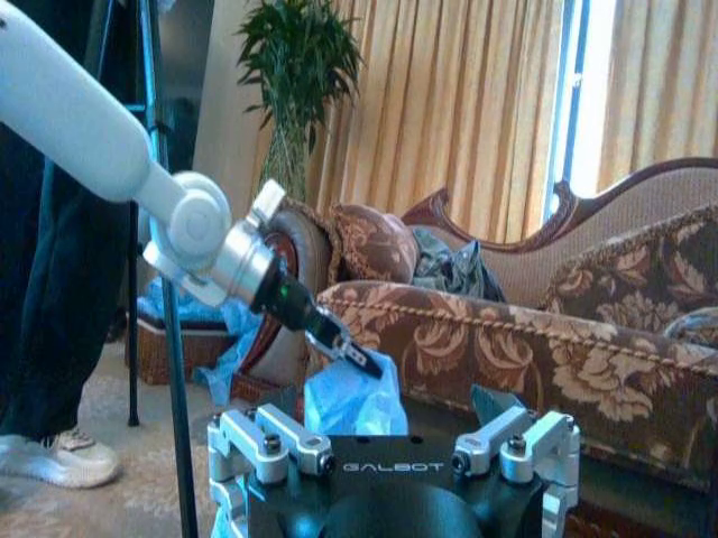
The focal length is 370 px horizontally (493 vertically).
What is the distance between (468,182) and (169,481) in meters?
2.095

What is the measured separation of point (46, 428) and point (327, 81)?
1.895 m

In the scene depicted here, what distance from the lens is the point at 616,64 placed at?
2.211 m

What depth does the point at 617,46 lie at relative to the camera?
2.217 meters

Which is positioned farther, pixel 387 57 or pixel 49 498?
pixel 387 57

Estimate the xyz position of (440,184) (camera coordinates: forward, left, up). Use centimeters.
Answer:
(248.4, -52.8, 47.0)

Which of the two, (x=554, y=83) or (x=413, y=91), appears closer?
(x=554, y=83)

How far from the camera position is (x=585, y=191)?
89.83 inches

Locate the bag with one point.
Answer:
(350, 398)

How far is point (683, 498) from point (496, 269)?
1.050 m

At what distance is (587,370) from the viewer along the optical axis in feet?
2.611

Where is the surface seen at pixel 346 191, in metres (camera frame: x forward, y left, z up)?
(2.774, 0.125, 0.486)

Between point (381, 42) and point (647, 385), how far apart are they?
260.3 cm

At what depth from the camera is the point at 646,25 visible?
2.166 meters

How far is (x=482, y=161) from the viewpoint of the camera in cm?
240.0

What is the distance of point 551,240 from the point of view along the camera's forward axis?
5.699 feet

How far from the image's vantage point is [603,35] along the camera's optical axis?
2329 millimetres

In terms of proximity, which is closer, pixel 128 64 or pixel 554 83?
pixel 128 64
